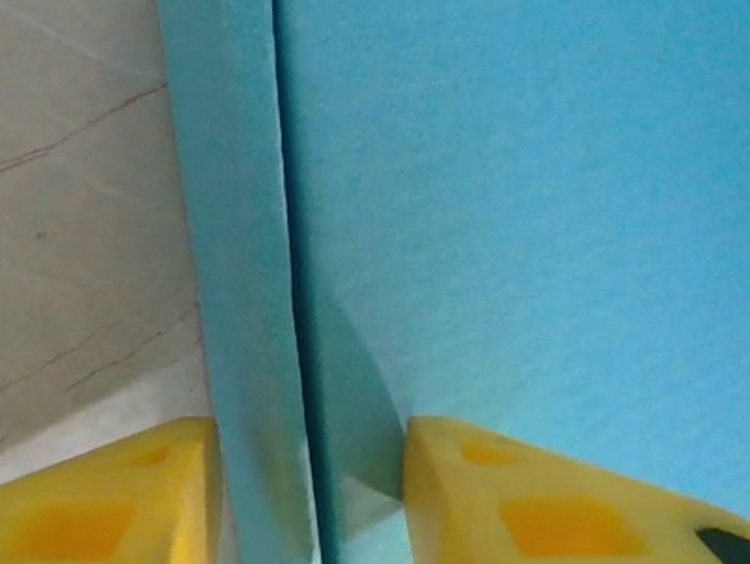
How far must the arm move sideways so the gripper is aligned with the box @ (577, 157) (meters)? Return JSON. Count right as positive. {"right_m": 0.040}
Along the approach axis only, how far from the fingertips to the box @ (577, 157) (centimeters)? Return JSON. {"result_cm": 3.3}
